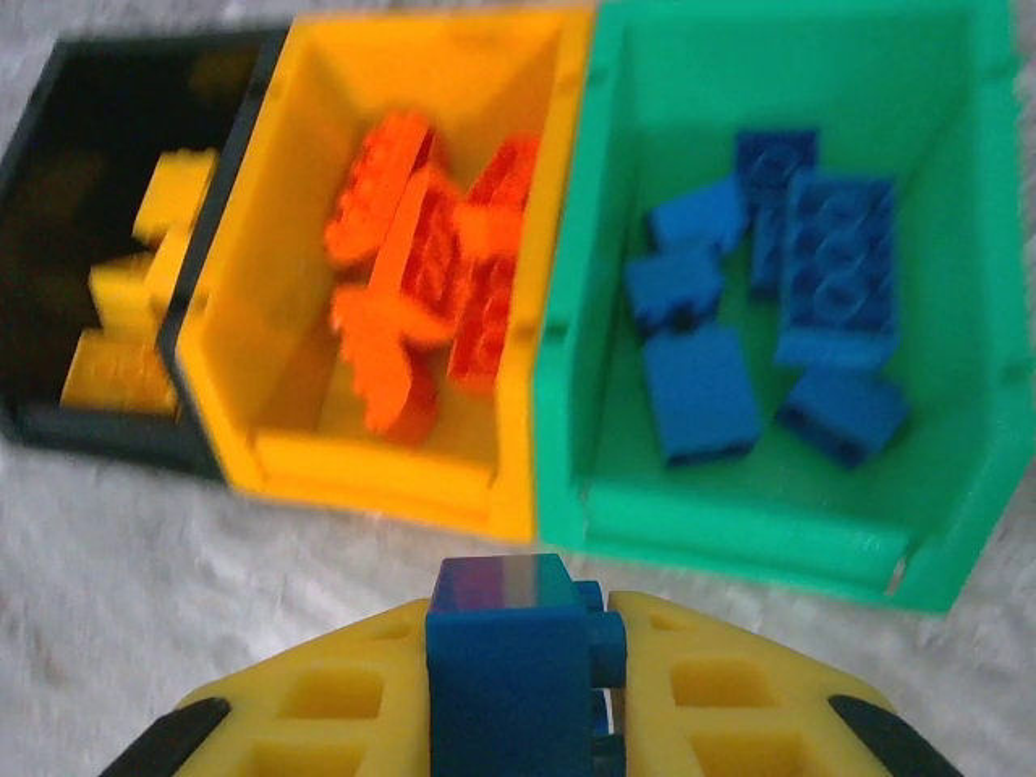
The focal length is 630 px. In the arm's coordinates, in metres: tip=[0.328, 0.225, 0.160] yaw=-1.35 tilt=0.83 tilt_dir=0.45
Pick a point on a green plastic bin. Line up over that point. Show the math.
Green plastic bin: at (900, 81)
Spot straight below the gripper: (626, 627)
Gap right in the image: about 0.108 m
Gap up in the image: about 0.168 m
Image right, in the arm's axes = (cos(yaw), sin(yaw)) = (cos(-1.35), sin(-1.35)) = (0.219, -0.976)
Image up, in the arm's axes = (-sin(yaw), cos(yaw)) = (0.976, 0.219)
Move = gap right * image right + gap up * image up = 0.108 * (0.219, -0.976) + 0.168 * (0.976, 0.219) = (0.188, -0.069) m
Goal = tip + move = (0.328, 0.225) + (0.188, -0.069) = (0.516, 0.156) m
Distance to move = sqrt(0.188^2 + (-0.069)^2) = 0.200 m
Lined up already (within 0.02 m)? 0.200 >= 0.02, so no
